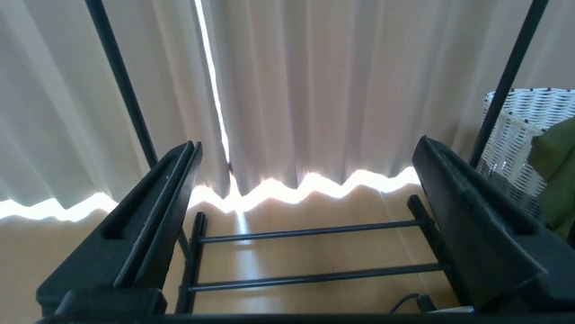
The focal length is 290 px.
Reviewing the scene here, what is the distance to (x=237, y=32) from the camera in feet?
2.542

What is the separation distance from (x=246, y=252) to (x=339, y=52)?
647 mm

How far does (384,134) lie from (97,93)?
2.935ft

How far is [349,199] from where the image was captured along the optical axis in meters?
1.066

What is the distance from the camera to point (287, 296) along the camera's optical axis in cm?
78.5

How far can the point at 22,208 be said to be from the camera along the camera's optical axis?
106.6 cm

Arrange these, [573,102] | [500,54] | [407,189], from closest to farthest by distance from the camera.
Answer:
[573,102]
[500,54]
[407,189]

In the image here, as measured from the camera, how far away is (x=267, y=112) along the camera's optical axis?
91.6 cm

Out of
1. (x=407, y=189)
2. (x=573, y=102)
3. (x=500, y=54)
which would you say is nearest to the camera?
(x=573, y=102)

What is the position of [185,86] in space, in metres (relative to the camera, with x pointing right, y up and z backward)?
(-0.284, 0.210, -0.844)

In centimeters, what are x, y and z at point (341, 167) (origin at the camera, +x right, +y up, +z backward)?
(20.4, -2.8, -103.7)

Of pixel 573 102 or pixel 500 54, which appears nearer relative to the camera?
pixel 573 102

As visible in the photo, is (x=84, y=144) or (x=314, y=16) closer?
(x=314, y=16)

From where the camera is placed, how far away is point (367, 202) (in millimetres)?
1049

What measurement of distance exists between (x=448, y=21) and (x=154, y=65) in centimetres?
81.5

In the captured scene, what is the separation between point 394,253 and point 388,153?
34.2cm

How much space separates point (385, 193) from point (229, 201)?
0.575m

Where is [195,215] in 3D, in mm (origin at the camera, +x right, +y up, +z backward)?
(-312, -195, -1028)

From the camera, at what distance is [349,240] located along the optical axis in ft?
3.019

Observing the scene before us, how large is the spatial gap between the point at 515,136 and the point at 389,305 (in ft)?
1.643

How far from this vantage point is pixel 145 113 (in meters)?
0.862

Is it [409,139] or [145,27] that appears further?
[409,139]

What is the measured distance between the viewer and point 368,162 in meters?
1.063
